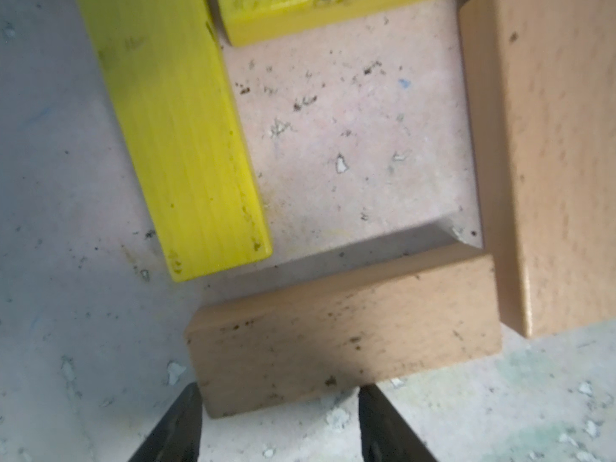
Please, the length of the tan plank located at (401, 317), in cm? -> 8.6 centimetres
